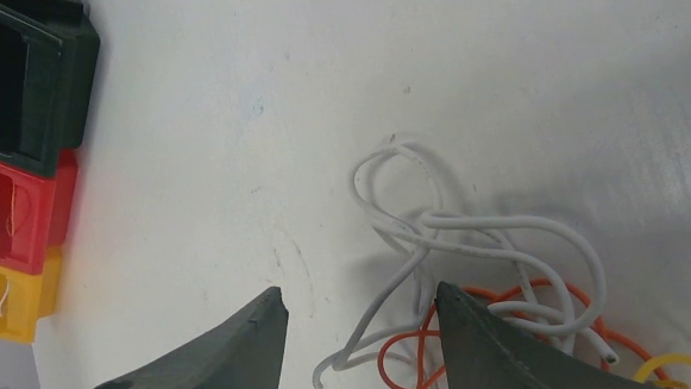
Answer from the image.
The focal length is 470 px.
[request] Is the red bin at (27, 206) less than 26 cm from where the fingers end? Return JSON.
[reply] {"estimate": false}
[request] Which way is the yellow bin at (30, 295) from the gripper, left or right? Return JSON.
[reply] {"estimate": "left"}
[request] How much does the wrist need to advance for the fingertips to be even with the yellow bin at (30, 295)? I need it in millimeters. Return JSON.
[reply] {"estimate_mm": 158}
